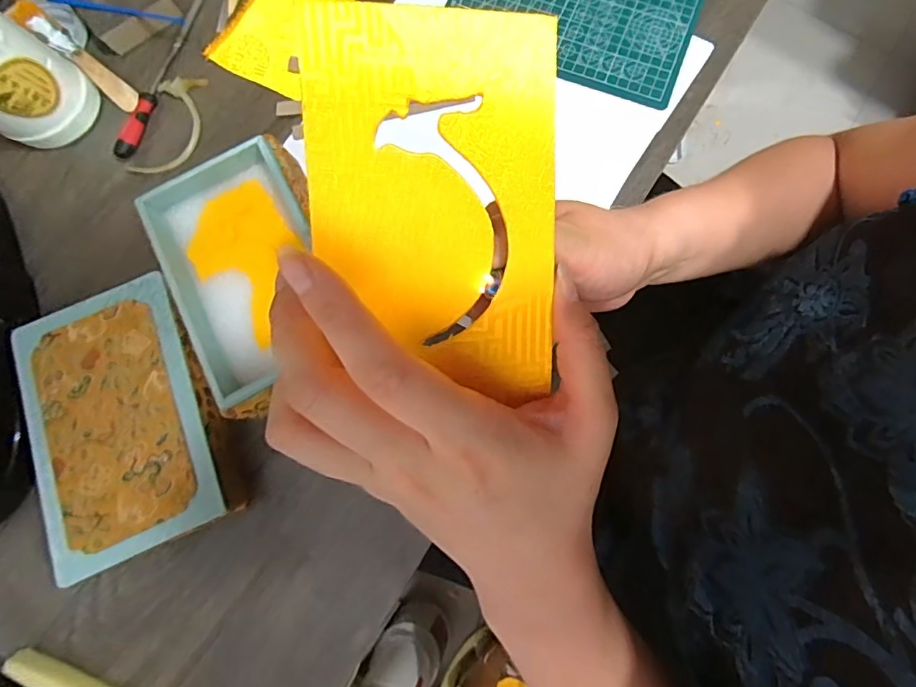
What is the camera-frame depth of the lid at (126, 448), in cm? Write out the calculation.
Opposite edges: (59, 309), (157, 546)
True size across the view ≈ 18.2 cm
Apparent size = √((157 - 59)² + (546 - 309)²) = 256 px
Focal length ≈ 510 px
Depth = focal length · true size / apparent size = 510 · 18.2 / 256 = 36.3 cm
